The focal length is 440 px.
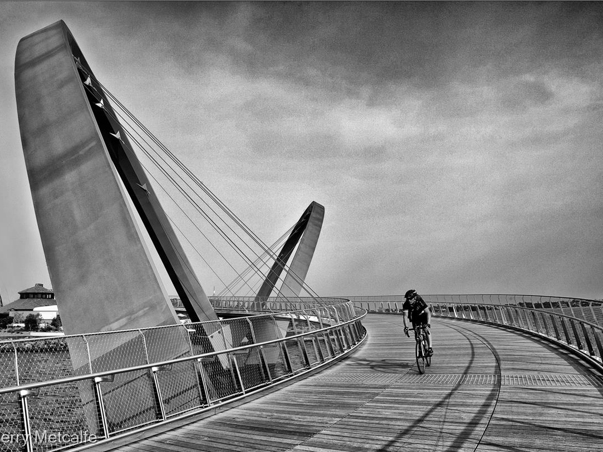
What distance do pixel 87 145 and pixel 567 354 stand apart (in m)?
14.1

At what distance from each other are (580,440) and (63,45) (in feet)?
54.6

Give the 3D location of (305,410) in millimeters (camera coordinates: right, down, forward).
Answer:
(58, 2809, 6625)

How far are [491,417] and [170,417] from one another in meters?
4.37

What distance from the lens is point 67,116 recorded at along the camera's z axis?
12.8 m

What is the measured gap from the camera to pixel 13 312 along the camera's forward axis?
70.4 meters

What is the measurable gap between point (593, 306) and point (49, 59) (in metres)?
16.8

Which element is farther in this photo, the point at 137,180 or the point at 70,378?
the point at 137,180

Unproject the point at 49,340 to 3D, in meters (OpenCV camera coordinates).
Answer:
(-4.23, 1.93, 7.28)

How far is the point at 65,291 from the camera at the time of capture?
35.8ft

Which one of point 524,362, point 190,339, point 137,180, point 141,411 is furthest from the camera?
point 137,180

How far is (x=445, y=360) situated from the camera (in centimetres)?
1090

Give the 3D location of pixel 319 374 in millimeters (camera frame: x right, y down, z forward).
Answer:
(417, 3398, 9934)

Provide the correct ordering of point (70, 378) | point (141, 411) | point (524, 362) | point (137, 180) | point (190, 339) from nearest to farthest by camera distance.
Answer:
point (70, 378), point (141, 411), point (190, 339), point (524, 362), point (137, 180)

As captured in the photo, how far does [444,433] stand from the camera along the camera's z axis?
5108 mm

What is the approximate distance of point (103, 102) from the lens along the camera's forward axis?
15.6 m

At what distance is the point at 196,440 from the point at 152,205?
39.0 ft

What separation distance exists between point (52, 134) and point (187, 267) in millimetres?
6314

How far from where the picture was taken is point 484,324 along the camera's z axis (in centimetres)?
2253

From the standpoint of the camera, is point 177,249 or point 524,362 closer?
point 524,362

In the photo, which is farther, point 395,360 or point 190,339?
point 395,360

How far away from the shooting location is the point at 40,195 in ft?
39.1

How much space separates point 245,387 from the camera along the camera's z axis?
8129 millimetres
